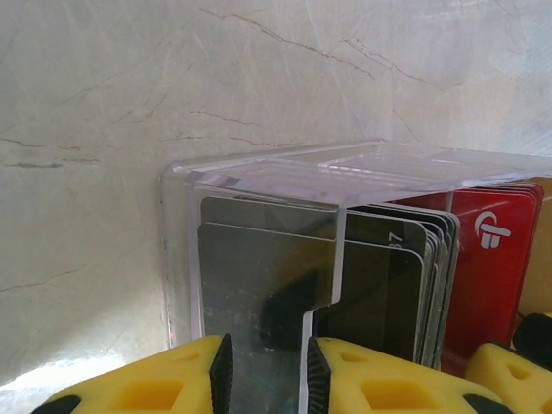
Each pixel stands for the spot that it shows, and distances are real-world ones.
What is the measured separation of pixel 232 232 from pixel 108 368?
50 millimetres

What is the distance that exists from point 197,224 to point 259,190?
2.1 centimetres

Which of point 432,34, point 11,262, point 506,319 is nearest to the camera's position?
point 11,262

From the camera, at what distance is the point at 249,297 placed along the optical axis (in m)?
0.10

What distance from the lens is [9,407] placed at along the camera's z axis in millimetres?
87

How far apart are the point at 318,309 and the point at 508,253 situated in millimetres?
57

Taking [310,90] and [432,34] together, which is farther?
[432,34]

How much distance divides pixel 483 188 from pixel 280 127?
0.06 metres

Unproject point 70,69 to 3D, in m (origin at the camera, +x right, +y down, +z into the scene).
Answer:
(-0.043, -0.029, 0.080)

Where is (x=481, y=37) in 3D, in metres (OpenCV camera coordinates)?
(0.102, -0.084, 0.192)

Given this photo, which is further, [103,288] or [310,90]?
[310,90]

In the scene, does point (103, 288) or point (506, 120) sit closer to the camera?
point (103, 288)

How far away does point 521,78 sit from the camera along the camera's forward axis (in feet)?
0.77

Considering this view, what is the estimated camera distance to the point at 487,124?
220 mm

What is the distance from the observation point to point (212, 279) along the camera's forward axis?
4.08 inches

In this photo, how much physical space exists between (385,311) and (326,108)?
75 mm

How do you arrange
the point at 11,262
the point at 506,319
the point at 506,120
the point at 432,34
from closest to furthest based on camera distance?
the point at 11,262 < the point at 506,319 < the point at 432,34 < the point at 506,120

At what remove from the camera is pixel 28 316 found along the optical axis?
85mm

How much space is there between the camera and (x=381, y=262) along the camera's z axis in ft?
0.27

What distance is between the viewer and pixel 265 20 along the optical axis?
10.8 cm

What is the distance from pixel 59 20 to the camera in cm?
7.6

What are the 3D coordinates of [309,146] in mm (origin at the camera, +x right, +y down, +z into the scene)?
(11, -20, 131)

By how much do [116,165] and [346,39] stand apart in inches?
3.44
